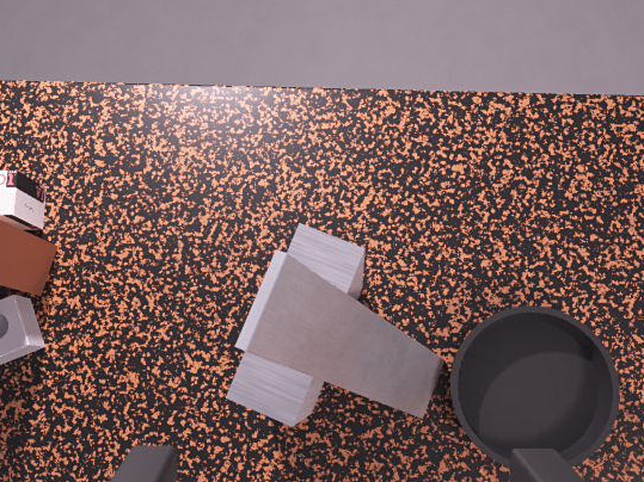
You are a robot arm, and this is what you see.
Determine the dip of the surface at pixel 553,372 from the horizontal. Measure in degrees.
Roughly 0°.
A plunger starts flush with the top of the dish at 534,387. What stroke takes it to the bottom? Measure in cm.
Roughly 2.0 centimeters.
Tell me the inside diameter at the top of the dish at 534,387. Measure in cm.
Roughly 10.6 centimeters.
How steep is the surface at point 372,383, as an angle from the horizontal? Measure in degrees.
Roughly 66°.
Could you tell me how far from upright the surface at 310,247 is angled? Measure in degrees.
Roughly 90°.
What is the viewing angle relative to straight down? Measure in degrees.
Roughly 12°.
